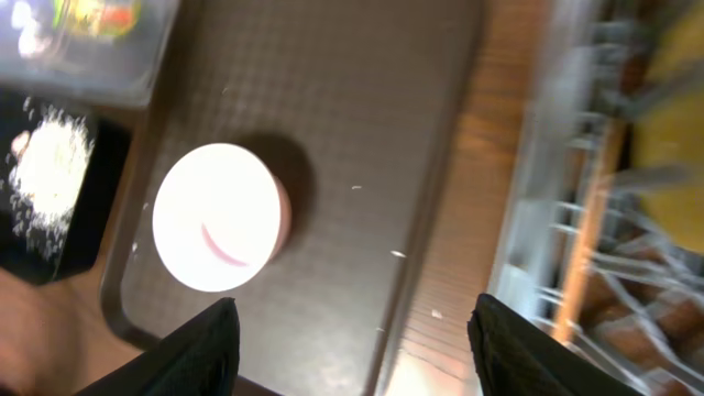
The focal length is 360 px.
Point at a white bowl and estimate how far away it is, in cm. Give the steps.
Position in the image: (221, 219)
Endpoints: (167, 267), (266, 168)
Size in pixels = sqrt((266 - 167)^2 + (267 - 168)^2) = 140 px
Real size: about 11.9 cm
Depth = focal length * real size / size in pixels = 360 * 11.9 / 140 = 30.6 cm
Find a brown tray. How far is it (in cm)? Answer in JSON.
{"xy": [319, 81], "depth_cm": 32.8}
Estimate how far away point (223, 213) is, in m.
0.34
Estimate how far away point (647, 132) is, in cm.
22.4
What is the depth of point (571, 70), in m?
0.23
